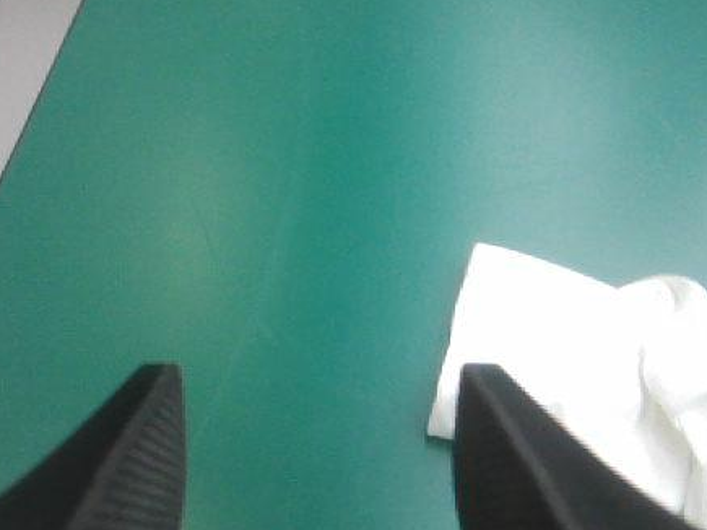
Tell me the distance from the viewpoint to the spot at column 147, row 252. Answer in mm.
478
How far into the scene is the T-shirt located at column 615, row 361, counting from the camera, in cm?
42.3
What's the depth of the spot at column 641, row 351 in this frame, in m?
0.425
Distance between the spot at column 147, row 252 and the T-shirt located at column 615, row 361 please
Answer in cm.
26.8
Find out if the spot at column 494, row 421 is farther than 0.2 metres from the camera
no
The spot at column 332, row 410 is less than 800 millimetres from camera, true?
yes
